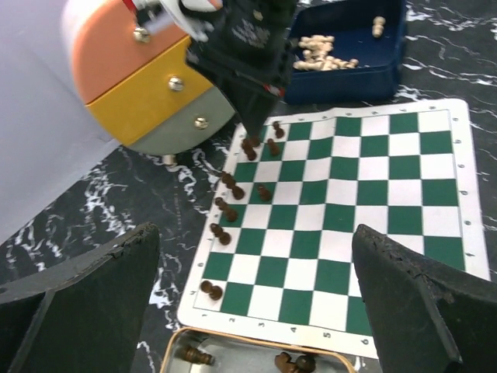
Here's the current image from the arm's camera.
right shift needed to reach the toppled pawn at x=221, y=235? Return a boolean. False
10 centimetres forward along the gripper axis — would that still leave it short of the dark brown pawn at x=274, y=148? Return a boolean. True
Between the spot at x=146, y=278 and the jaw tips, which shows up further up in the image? The jaw tips.
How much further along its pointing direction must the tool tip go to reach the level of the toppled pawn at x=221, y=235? 14.8 centimetres.
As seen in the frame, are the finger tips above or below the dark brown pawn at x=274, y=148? Below.
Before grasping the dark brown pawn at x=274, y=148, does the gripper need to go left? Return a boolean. False
